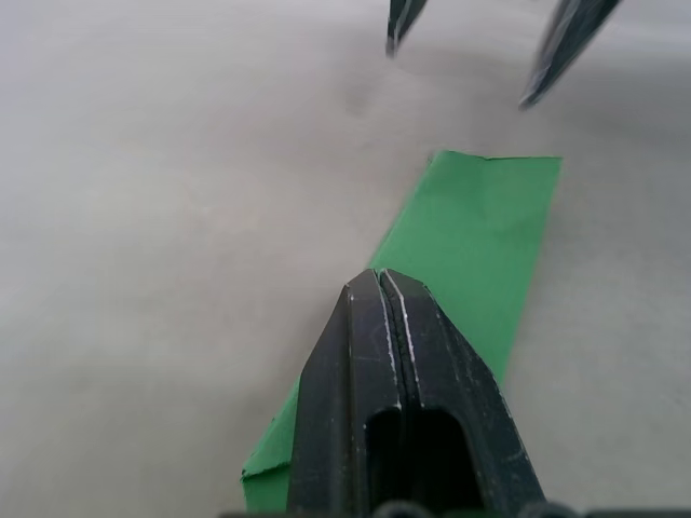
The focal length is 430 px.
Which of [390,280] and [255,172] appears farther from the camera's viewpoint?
[255,172]

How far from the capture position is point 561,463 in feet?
0.277

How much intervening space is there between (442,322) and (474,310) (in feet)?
0.103

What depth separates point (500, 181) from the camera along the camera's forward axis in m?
0.130

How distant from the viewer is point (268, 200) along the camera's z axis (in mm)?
131

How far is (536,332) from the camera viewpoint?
10.1 cm

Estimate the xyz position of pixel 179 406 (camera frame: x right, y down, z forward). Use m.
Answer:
(-0.035, 0.032, 0.090)

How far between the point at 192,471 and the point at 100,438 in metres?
0.021

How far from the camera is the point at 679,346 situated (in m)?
0.102

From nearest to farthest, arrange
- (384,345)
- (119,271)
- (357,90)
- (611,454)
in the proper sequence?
(384,345) → (611,454) → (119,271) → (357,90)

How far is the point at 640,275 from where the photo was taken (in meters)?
0.116

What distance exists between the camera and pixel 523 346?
98mm

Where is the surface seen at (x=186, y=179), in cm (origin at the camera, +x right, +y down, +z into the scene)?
(-5.1, -2.5, 13.6)

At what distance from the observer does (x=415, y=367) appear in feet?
0.203

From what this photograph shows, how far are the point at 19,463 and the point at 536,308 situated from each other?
0.117 meters

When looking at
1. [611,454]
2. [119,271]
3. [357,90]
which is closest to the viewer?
[611,454]

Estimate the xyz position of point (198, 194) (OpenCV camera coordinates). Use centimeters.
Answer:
(-4.6, -2.0, 13.2)

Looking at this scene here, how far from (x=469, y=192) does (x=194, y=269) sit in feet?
0.269

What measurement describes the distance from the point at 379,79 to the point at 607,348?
0.424ft

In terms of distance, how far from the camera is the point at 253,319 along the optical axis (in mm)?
104

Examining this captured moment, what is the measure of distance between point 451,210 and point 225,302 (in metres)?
0.067

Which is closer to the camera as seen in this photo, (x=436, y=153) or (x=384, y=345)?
(x=384, y=345)

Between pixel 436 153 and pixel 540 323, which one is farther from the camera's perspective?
pixel 436 153
